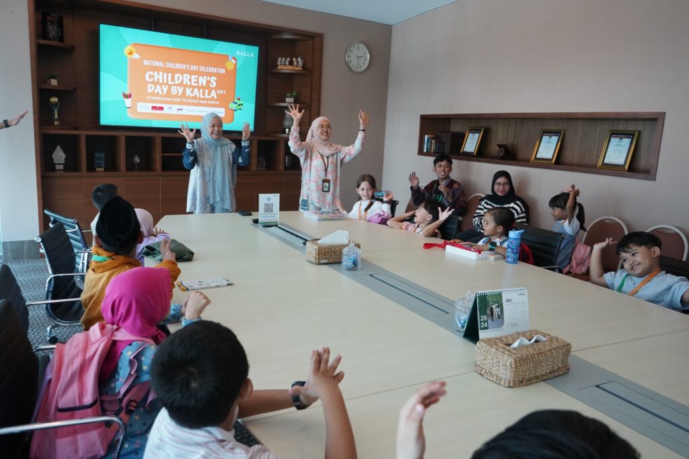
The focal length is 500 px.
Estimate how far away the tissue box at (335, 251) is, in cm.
265.6
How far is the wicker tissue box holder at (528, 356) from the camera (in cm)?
145.1
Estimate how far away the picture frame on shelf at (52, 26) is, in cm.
505.9
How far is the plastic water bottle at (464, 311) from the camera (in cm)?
181.2
